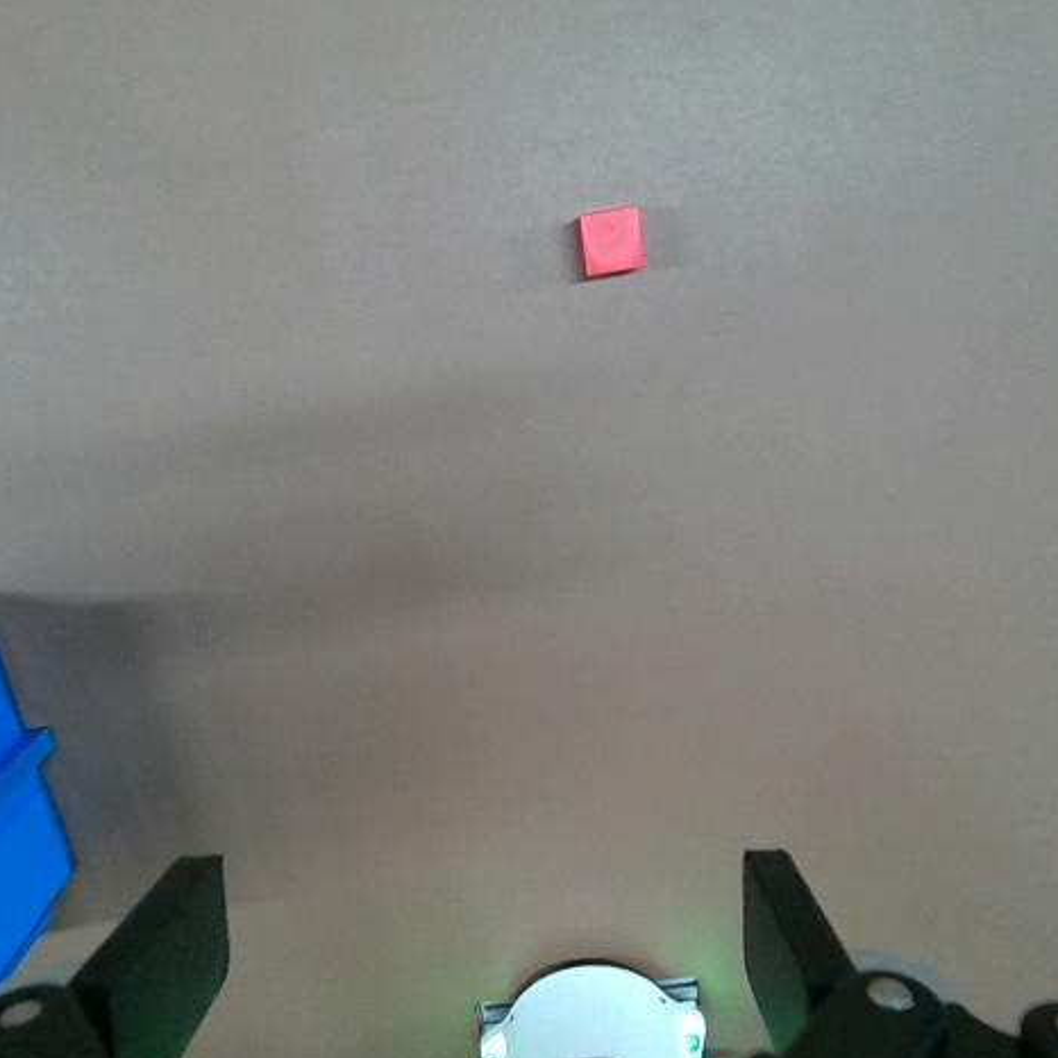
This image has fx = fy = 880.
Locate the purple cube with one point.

not in view

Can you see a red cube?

yep

